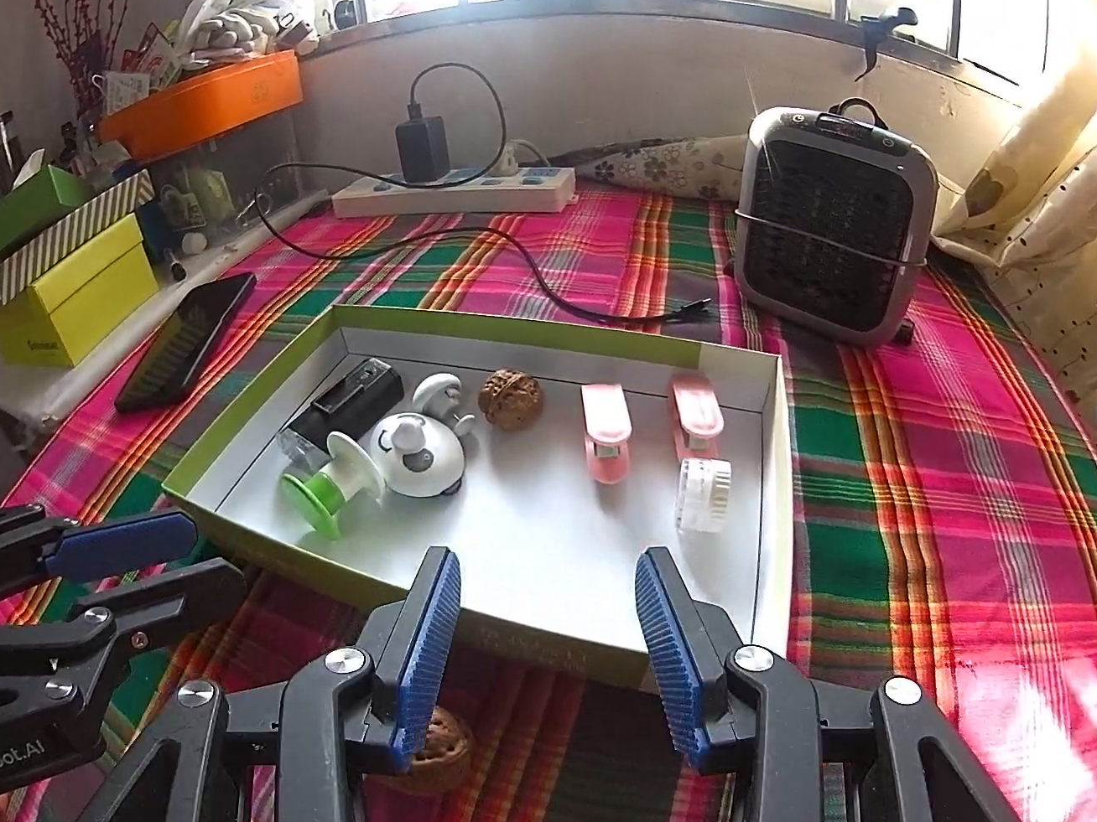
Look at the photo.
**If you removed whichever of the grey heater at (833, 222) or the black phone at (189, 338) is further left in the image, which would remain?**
the grey heater

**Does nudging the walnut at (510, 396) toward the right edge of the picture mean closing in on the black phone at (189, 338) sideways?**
no

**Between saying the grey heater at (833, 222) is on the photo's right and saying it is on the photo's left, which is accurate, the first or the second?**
the first

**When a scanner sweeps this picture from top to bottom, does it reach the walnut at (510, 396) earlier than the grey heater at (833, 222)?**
no

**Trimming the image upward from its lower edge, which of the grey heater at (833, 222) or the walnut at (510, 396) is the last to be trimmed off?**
the grey heater

